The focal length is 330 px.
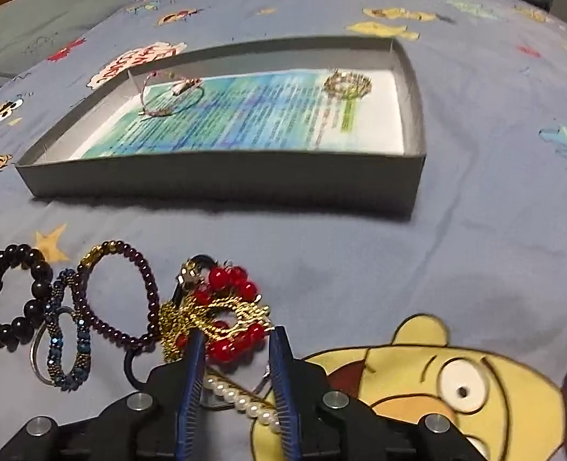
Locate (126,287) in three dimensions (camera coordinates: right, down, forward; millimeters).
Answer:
(-81, 29, 157)

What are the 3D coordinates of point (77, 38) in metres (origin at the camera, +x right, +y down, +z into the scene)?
(-0.562, -0.581, 0.709)

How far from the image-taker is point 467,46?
1.077ft

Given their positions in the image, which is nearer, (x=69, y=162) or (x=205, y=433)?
(x=205, y=433)

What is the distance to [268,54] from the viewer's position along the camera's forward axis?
28.9cm

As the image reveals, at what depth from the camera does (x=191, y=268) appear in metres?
0.146

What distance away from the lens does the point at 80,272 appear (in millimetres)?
164

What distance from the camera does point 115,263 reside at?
16.7cm

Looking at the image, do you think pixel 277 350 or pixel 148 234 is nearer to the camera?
pixel 277 350

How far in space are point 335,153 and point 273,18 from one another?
0.464 meters

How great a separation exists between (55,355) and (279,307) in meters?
0.129

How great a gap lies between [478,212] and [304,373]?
0.126 meters

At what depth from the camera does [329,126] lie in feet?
0.715

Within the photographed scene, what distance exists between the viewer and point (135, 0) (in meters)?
0.971

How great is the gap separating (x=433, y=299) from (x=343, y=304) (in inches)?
1.50

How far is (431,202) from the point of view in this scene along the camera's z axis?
6.31 inches

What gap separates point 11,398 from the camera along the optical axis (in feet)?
0.414

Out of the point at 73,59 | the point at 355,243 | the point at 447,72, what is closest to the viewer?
the point at 355,243

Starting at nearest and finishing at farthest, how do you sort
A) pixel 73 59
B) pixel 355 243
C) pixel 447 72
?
pixel 355 243 → pixel 447 72 → pixel 73 59

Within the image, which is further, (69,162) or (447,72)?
(447,72)

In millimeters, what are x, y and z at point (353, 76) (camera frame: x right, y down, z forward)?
(65, -134, 265)

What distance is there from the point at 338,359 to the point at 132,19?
957mm

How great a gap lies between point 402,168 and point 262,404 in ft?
0.367
